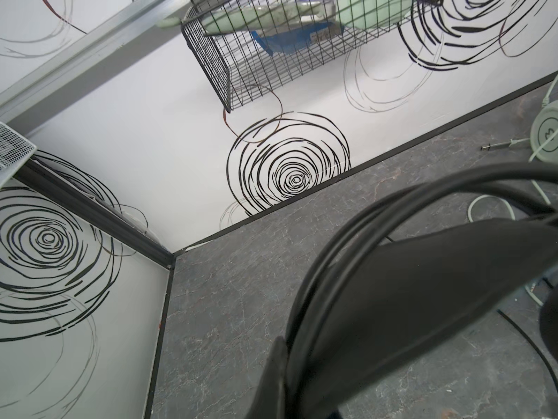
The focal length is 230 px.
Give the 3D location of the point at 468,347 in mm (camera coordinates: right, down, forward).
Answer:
(256, 174, 295)

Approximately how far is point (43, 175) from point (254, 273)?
447 millimetres

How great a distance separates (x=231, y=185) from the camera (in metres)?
0.60

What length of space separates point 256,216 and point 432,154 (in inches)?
17.74

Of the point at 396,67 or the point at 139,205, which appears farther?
the point at 139,205

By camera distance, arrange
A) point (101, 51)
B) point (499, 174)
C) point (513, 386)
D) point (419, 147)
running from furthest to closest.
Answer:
point (419, 147) > point (101, 51) > point (513, 386) > point (499, 174)

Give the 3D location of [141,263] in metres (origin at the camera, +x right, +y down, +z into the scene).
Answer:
(-0.360, 0.132, 0.639)

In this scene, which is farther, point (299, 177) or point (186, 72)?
point (299, 177)

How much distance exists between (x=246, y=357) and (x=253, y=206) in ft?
1.13

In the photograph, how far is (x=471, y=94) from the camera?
0.51 metres

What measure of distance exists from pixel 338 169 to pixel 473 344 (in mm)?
425

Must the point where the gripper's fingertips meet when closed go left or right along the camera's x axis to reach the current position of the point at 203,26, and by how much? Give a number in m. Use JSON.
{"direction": "left", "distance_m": 0.077}

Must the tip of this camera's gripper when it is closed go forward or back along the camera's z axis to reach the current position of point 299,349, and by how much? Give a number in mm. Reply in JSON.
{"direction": "back", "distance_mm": 23}

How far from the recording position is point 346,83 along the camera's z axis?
0.48 metres

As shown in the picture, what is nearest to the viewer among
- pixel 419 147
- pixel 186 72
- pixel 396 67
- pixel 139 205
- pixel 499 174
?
pixel 499 174

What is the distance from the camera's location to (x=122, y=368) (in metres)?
0.50

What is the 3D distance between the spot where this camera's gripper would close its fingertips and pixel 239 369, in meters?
0.39

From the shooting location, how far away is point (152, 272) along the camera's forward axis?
2.154 feet

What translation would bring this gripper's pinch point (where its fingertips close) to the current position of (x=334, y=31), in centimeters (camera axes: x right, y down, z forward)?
(6.1, -25.0, 18.4)

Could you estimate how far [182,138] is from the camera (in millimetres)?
513

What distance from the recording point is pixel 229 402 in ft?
1.29

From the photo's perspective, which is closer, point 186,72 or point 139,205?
point 186,72

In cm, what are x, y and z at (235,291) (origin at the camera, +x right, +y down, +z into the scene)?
(-9.3, 16.8, 51.7)

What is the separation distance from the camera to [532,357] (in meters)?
0.26

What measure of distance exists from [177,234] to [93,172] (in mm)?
236

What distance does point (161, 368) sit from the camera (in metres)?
0.49

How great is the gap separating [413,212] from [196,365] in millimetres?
516
